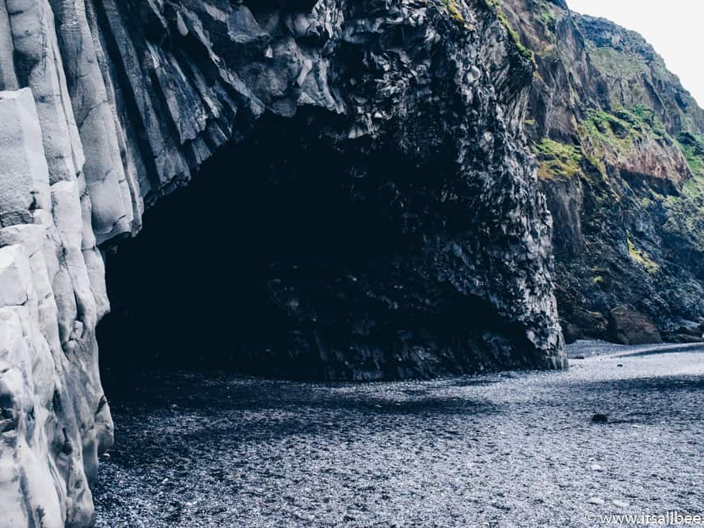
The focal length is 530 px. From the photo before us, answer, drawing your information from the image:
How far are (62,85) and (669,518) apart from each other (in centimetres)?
1323

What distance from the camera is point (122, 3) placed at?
13639mm

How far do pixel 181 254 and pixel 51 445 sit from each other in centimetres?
2070

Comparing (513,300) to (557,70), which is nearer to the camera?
(513,300)

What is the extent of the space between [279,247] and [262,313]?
3530mm

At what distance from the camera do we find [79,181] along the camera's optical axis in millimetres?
10369

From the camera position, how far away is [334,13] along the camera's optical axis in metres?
20.2

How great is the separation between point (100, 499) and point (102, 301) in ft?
11.9

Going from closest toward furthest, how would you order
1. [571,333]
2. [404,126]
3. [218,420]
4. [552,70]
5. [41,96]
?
1. [41,96]
2. [218,420]
3. [404,126]
4. [571,333]
5. [552,70]

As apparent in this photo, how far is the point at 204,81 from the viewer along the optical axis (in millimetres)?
16596

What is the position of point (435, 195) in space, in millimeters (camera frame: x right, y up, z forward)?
(4177, 3433, 26466)

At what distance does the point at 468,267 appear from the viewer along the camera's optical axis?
94.1ft

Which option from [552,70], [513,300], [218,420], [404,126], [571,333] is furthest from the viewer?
[552,70]

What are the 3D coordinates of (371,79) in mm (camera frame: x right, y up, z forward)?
(810, 7599, 21818)

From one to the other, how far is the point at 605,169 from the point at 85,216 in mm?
81698

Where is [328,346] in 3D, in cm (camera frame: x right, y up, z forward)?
(-122, -421, 2703)

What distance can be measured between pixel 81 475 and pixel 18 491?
78.6 inches

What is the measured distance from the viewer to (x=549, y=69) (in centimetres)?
6809

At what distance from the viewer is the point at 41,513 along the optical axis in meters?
6.08

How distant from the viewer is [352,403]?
19488 mm

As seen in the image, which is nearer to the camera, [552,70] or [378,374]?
[378,374]

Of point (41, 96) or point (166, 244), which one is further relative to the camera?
point (166, 244)

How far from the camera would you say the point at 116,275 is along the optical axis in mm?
28277
